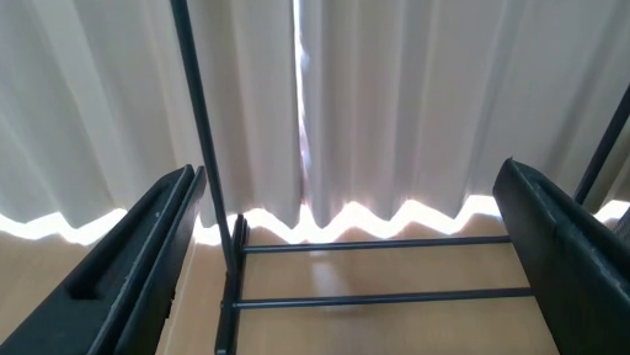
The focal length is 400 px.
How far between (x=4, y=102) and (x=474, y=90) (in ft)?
3.314

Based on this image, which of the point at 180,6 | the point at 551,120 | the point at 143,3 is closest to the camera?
the point at 180,6

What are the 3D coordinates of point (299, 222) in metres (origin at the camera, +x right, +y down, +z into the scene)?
(-0.042, 0.120, 1.085)

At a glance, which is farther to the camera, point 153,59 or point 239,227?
point 239,227

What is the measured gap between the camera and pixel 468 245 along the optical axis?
1022mm

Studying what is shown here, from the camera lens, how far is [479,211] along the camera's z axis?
1087 millimetres

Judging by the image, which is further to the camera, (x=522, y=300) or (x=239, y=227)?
(x=239, y=227)

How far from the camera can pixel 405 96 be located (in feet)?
2.810

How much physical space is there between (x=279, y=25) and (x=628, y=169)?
90.8 centimetres

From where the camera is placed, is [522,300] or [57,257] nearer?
[522,300]

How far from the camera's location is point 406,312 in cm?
88.0

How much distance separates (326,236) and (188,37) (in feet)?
2.051

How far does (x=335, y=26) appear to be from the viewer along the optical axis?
0.775 m

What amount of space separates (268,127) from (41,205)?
26.90 inches

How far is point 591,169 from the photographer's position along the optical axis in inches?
30.92

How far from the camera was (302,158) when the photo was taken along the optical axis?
0.967 meters

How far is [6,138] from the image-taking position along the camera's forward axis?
0.947m

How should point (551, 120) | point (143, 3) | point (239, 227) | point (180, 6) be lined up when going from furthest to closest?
point (239, 227) → point (551, 120) → point (143, 3) → point (180, 6)

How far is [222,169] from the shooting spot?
1.002 meters

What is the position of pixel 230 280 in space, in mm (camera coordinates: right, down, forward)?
(-196, 237, 926)

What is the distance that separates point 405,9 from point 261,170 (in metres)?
0.496

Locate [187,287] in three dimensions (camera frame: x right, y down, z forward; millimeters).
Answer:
(-307, 264, 960)

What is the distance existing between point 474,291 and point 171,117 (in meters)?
0.795
